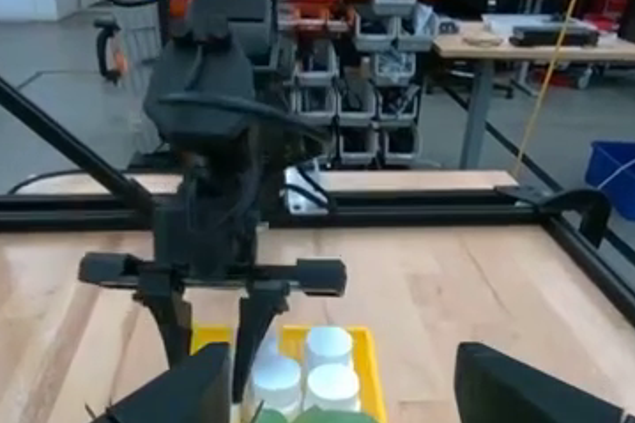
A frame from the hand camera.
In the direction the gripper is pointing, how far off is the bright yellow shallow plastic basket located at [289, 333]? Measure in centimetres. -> Approximately 33.2 centimeters
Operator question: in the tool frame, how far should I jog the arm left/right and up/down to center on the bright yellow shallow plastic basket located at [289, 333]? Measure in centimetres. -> Left 0.9 centimeters, down 16.3 centimeters
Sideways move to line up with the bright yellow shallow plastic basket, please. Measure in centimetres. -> Left 0.9 centimeters
